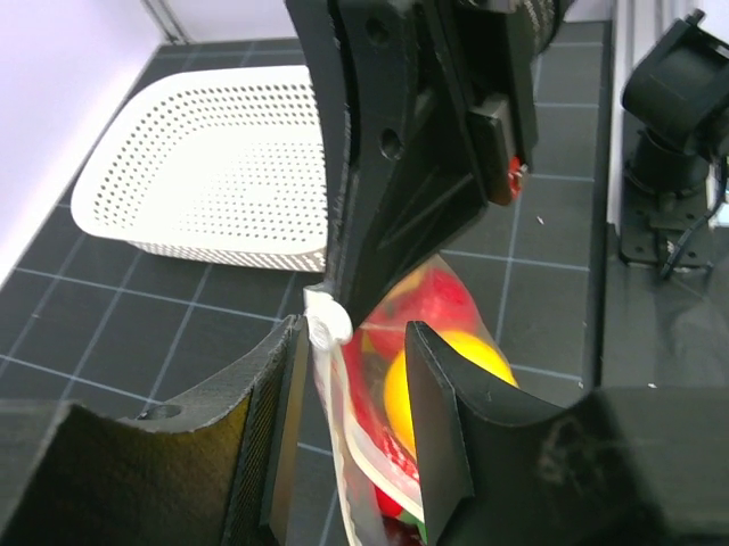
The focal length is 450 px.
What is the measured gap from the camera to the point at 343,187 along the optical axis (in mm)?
161

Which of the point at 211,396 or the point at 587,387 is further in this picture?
the point at 587,387

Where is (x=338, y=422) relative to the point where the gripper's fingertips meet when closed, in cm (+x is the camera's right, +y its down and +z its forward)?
(-0.7, 3.7, 1.7)

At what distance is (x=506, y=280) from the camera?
1.381 ft

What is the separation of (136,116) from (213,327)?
0.962 feet

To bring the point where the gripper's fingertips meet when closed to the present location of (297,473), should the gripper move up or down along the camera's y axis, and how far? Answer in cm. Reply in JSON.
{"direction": "down", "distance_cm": 15.2}

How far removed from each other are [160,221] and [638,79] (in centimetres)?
52.1

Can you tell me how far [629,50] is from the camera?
51.3cm

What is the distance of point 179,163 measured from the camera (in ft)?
1.958

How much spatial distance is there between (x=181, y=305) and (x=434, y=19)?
45.0 cm

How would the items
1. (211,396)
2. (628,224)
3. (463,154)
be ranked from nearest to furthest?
(211,396) < (463,154) < (628,224)

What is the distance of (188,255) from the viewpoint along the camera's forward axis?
0.493 meters

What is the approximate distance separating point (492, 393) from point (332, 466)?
33.1 centimetres

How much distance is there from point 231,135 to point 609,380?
52.2 cm

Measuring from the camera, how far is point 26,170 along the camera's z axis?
24.12 inches

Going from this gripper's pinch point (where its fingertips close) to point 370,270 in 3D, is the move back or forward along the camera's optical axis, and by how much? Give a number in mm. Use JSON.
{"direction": "forward", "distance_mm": 21}

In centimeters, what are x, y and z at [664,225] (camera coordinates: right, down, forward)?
(26.6, -4.4, 39.4)

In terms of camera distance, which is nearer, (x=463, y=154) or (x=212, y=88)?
(x=463, y=154)

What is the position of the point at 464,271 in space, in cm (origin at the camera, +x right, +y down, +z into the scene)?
(9.6, -0.4, 43.5)

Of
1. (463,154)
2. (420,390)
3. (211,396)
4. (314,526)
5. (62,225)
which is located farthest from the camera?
(62,225)

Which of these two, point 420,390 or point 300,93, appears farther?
point 300,93

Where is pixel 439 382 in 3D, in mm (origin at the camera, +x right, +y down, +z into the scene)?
(15, 22, 90)

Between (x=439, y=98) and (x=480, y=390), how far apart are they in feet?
0.310

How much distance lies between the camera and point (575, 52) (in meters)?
0.535

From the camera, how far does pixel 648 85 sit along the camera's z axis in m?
0.329

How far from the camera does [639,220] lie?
40.7 centimetres

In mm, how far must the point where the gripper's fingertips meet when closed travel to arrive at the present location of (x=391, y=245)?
40
